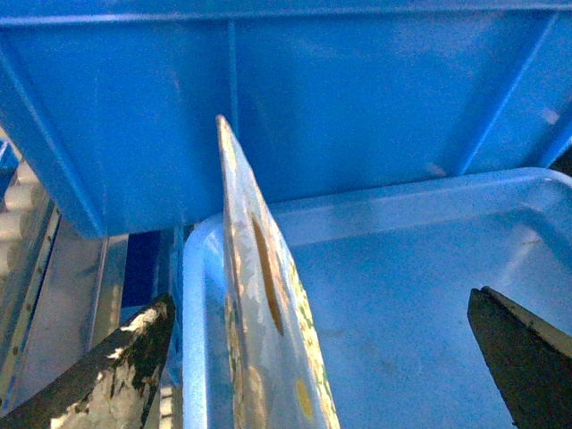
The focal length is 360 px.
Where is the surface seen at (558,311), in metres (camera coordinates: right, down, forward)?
(0.195, 0.064, 0.266)

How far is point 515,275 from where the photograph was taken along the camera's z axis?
0.926ft

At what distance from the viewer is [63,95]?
175mm

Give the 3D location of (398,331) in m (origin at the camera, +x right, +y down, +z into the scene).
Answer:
(0.071, 0.073, 0.246)

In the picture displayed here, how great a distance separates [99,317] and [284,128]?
0.205 meters

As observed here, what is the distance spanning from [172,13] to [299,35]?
6.0 centimetres

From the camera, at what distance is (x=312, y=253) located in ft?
0.906

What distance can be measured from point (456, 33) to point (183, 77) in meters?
0.156

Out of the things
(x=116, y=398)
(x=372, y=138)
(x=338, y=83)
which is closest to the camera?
(x=116, y=398)

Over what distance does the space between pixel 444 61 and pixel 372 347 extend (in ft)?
0.611

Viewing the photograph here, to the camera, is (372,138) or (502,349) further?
(372,138)

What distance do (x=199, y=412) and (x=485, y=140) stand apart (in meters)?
0.280

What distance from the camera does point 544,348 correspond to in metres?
0.076

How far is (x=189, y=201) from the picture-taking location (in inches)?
9.70

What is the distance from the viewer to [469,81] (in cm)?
23.9

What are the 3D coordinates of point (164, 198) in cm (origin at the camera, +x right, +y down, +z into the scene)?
(-8.6, -1.7, 24.2)

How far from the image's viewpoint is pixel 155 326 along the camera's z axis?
3.42 inches

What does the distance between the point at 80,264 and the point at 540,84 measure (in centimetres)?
36.3

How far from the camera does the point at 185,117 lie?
0.199 metres

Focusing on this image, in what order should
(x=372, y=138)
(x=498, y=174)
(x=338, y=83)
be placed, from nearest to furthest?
(x=338, y=83), (x=372, y=138), (x=498, y=174)

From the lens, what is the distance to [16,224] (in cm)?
31.6

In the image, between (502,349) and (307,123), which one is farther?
(307,123)

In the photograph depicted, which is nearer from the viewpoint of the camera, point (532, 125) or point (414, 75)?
point (414, 75)
